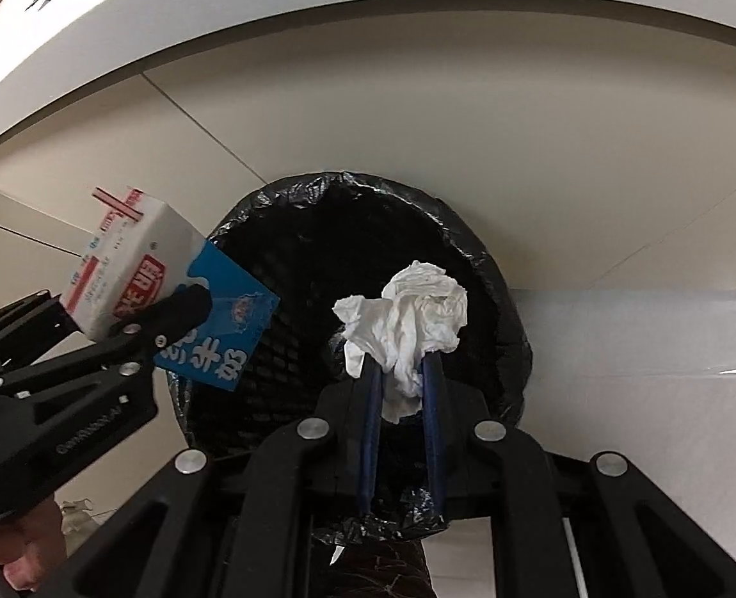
1. the crumpled white tissue at [409, 317] further than 9.7 inches from cam
Reply YES or NO.
NO
2. Which one is closer up, the carton at [139, 276] or the spot at pixel [164, 173]?
It looks like the carton at [139, 276] is nearer.
3. does the spot at pixel [639, 32] sit further than 2 inches away from the lens
Reply YES or NO.
YES
